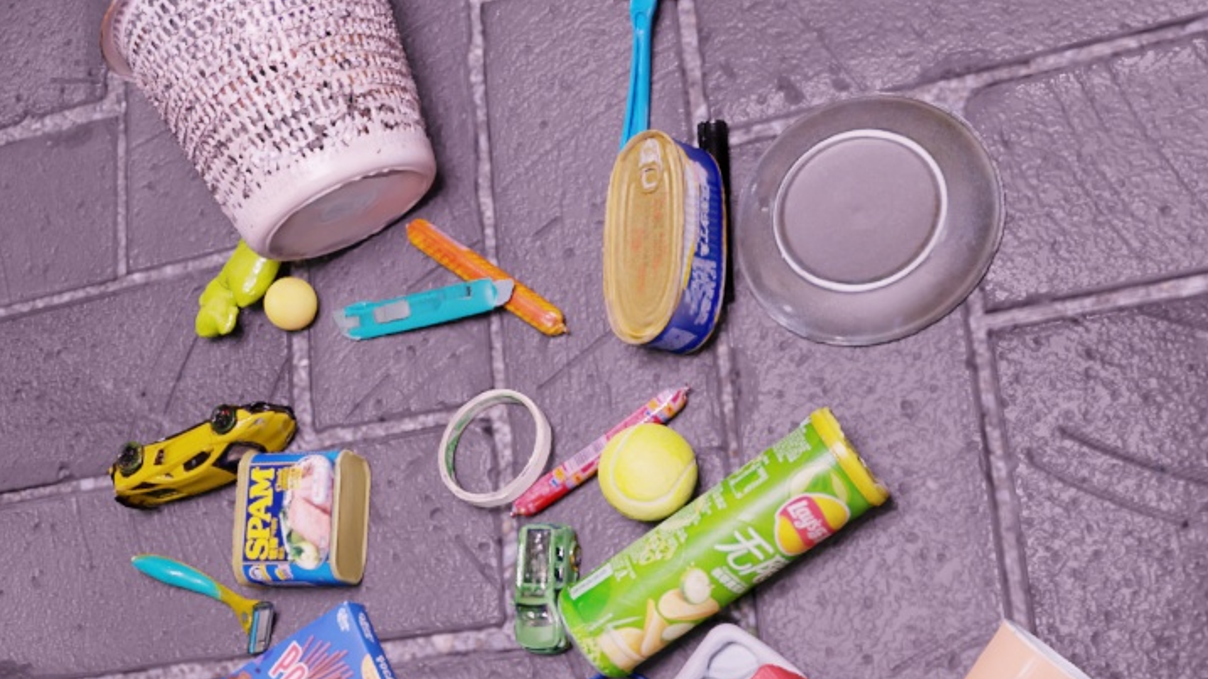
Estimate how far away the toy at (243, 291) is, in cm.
120.9
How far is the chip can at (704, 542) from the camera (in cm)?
99.3
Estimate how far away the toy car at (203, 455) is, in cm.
117.2
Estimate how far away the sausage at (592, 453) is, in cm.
106.8
